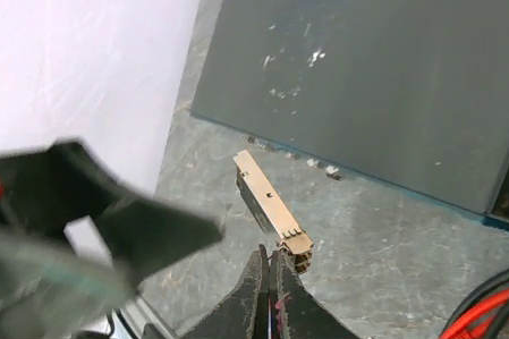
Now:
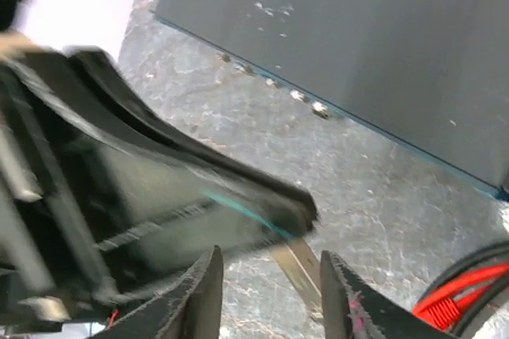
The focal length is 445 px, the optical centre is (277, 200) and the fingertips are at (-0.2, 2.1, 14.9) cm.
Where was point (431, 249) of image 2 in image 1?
[445, 287]
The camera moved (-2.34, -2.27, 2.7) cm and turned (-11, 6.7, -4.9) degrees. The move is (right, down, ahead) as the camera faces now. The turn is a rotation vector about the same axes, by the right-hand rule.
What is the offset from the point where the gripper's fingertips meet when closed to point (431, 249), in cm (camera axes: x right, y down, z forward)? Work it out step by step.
In image 1: (445, 287)
Lens distortion: small
Corrected for the turn = (445, 287) rotated by (11, -6.7, 4.9) degrees = (381, 210)
Shift in x = 381 - 431 = -50 px
Pixels from centre = 381 - 277 = 104 px
Depth = (focal length * move right - pixels from centre * move ahead) / shift = (445 * (-2.34) - 104 * 2.7) / (-50) = (-1041.3 - 280.8) / (-50) = -1322.1 / (-50) = 26.4 cm
Right of the camera = (x - centre x) * depth / focal length = (431 - 277) * 26.4 / 445 = 9.1 cm
Down from the camera = (y - centre y) * depth / focal length = (249 - 200) * 26.4 / 445 = 2.9 cm
Offset = (right, down, depth) - fingertips = (9.1, 2.9, 26.4) - (-0.2, 2.1, 14.9) = (9.3, 0.8, 11.5) cm
Would the fingertips close on that exact spot? no
